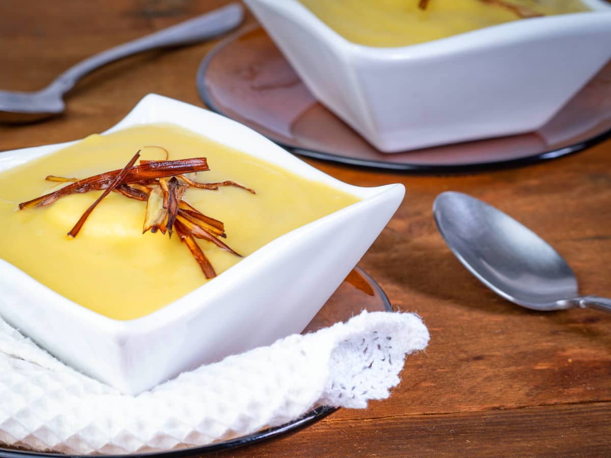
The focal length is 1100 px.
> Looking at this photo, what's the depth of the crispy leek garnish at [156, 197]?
~0.357 metres
